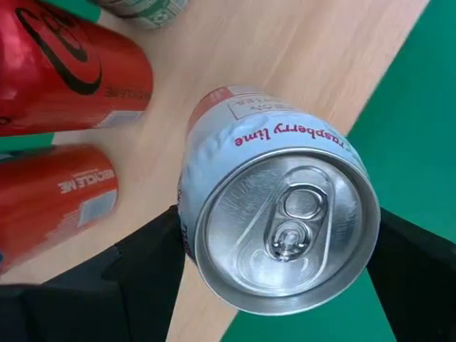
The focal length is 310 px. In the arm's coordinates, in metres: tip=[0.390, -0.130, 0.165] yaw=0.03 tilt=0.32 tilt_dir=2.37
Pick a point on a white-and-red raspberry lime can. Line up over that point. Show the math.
White-and-red raspberry lime can: at (280, 223)
Where the gripper would land: (280, 223)
Error right in the image ≈ 0.002 m
Error up in the image ≈ 0.006 m
Image right, in the arm's axes = (cos(yaw), sin(yaw)) = (cos(0.03), sin(0.03)) = (1.000, 0.030)
Image up, in the arm's axes = (-sin(yaw), cos(yaw)) = (-0.030, 1.000)
Move = error right × image right + error up × image up = 0.002 × (1.000, 0.030) + 0.006 × (-0.030, 1.000) = (0.002, 0.006) m
Goal = tip + move = (0.390, -0.130) + (0.002, 0.006) = (0.392, -0.124) m
Distance to move = √(0.002² + 0.006²) = 0.006 m
Already lined up (within 0.02 m)? 0.006 < 0.02, so yes
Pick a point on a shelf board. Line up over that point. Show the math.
Shelf board: at (330, 57)
Where the gripper would land: (280, 223)
Error right in the image ≈ 0.016 m
Error up in the image ≈ 0.081 m
Image right, in the arm's axes = (cos(yaw), sin(yaw)) = (cos(0.03), sin(0.03)) = (1.000, 0.030)
Image up, in the arm's axes = (-sin(yaw), cos(yaw)) = (-0.030, 1.000)
Move = error right × image right + error up × image up = 0.016 × (1.000, 0.030) + 0.081 × (-0.030, 1.000) = (0.014, 0.081) m
Goal = tip + move = (0.390, -0.130) + (0.014, 0.081) = (0.404, -0.049) m
Distance to move = √(0.014² + 0.081²) = 0.082 m
Already lined up (within 0.02 m)? 0.082 ≥ 0.02, so no
